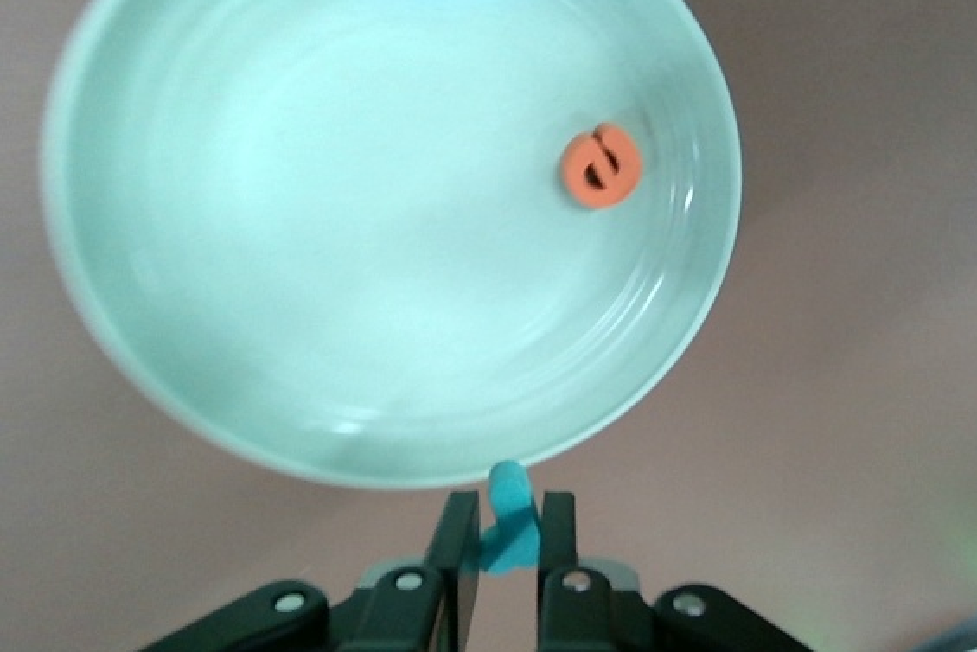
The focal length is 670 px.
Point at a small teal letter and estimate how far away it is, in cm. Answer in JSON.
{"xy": [507, 504], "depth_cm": 15.0}
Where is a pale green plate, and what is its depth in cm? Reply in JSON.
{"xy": [260, 218], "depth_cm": 21.0}
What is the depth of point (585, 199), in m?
0.22
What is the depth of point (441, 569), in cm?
12.4
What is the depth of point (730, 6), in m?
0.21
